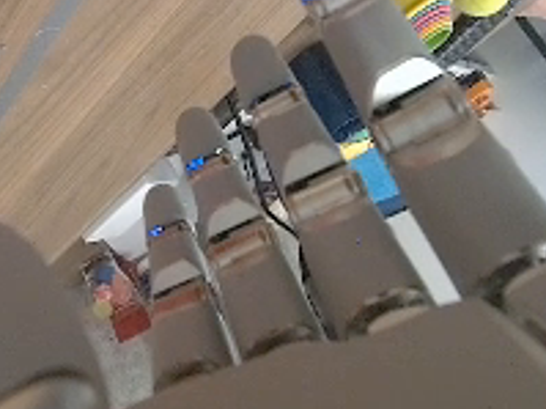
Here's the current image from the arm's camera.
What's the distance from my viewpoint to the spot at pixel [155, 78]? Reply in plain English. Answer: Looking through the camera, the spot at pixel [155, 78] is about 49.9 cm away.
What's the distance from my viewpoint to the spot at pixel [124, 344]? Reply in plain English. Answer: Looking through the camera, the spot at pixel [124, 344] is about 117.2 cm away.
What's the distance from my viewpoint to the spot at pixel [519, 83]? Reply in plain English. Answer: Looking through the camera, the spot at pixel [519, 83] is about 218.5 cm away.
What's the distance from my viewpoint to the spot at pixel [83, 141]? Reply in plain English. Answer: Looking through the camera, the spot at pixel [83, 141] is about 51.8 cm away.
